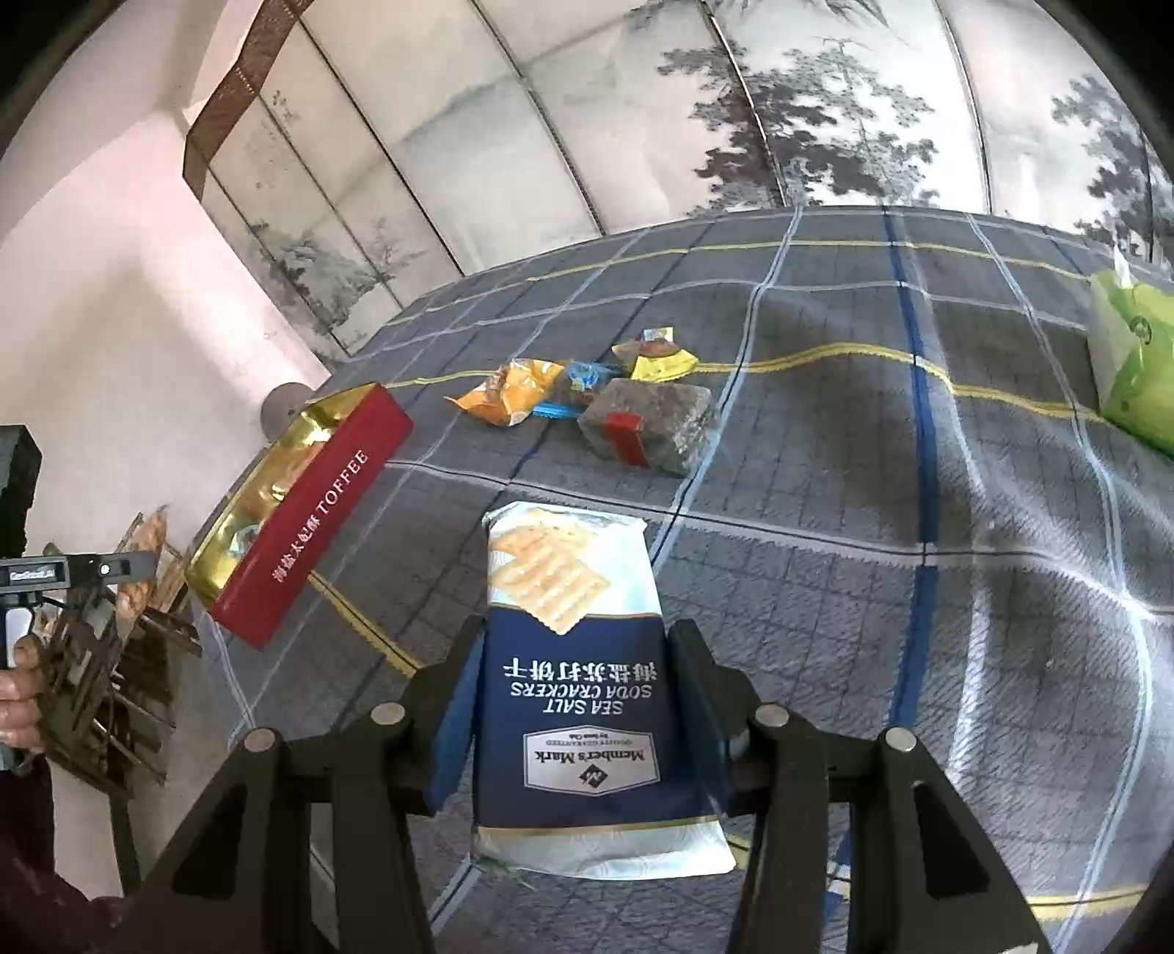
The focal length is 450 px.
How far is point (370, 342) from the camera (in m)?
0.745
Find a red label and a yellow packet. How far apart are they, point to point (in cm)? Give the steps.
Red label: pixel (295, 534), depth ≈ 27.7 cm
Yellow packet: pixel (507, 395), depth ≈ 26.1 cm
Offset across the image ≈ 18.2 cm
Depth offset = 27.7 − 26.1 = 1.6 cm
Distance = √(offset across the image² + depth offset²) = √(18.2² + 1.6²) = 18.3 cm
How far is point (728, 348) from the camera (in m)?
0.251
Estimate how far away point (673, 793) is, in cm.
8.2
